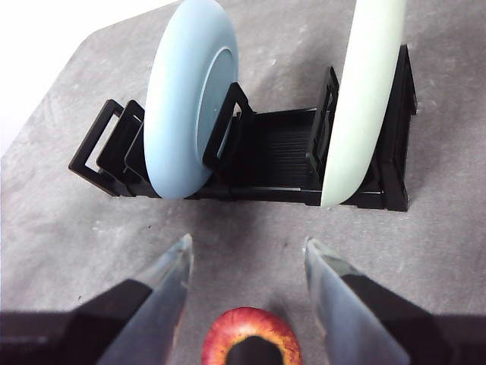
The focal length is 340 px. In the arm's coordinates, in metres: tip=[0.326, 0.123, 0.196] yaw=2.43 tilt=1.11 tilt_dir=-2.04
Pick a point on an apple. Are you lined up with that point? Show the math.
Apple: at (240, 330)
Where the gripper would land, going straight down: (348, 353)
Error right in the image ≈ -0.063 m
Error up in the image ≈ 0.008 m
Image right, in the arm's axes = (cos(yaw), sin(yaw)) = (cos(2.43), sin(2.43)) = (-0.757, 0.653)
Image up, in the arm's axes = (-sin(yaw), cos(yaw)) = (-0.653, -0.757)
Move = error right * image right + error up * image up = -0.063 * (-0.757, 0.653) + 0.008 * (-0.653, -0.757) = (0.042, -0.047) m
Goal = tip + move = (0.326, 0.123) + (0.042, -0.047) = (0.368, 0.076) m
Length of the move = sqrt(0.042^2 + (-0.047)^2) = 0.063 m
Lined up (within 0.02 m)? 0.063 >= 0.02, so no
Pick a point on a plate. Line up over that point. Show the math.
Plate: at (194, 68)
Where the gripper would land, going straight down: (348, 353)
Error right in the image ≈ -0.053 m
Error up in the image ≈ 0.171 m
Image right, in the arm's axes = (cos(yaw), sin(yaw)) = (cos(2.43), sin(2.43)) = (-0.757, 0.653)
Image up, in the arm's axes = (-sin(yaw), cos(yaw)) = (-0.653, -0.757)
Move = error right * image right + error up * image up = -0.053 * (-0.757, 0.653) + 0.171 * (-0.653, -0.757) = (-0.072, -0.164) m
Goal = tip + move = (0.326, 0.123) + (-0.072, -0.164) = (0.254, -0.041) m
Length of the move = sqrt((-0.072)^2 + (-0.164)^2) = 0.179 m
Lined up before moving (within 0.02 m)? 0.179 >= 0.02, so no
